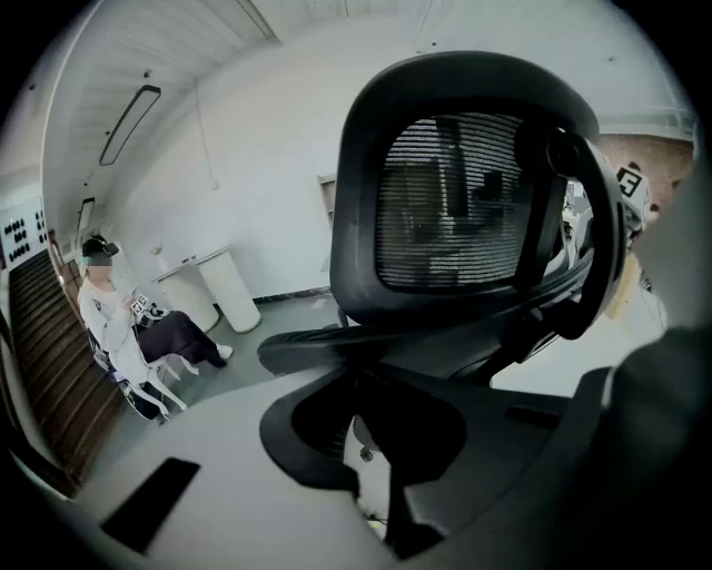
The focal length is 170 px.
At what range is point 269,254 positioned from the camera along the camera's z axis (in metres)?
1.50

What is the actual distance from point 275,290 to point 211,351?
869mm

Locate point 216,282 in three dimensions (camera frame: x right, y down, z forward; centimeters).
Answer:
(-112.8, 1.5, 115.3)

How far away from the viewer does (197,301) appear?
1363 mm

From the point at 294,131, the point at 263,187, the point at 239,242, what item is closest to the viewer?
the point at 294,131

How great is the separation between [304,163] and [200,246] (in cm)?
146.2

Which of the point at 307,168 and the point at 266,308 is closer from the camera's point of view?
the point at 307,168

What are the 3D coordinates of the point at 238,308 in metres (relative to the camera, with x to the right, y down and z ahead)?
(-1.012, 0.251, 1.296)

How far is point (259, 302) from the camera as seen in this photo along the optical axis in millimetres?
1765

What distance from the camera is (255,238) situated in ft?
4.69

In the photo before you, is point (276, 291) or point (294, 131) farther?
point (276, 291)

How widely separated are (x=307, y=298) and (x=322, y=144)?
1381mm

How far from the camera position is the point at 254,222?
1.36 m

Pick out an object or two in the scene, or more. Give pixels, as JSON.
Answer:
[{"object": "backrest", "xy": [468, 200]}]

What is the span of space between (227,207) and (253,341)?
1.25 metres

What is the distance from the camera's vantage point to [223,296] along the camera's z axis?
1205 mm

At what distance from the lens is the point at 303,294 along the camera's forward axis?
169.0 centimetres

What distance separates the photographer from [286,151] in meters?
1.09
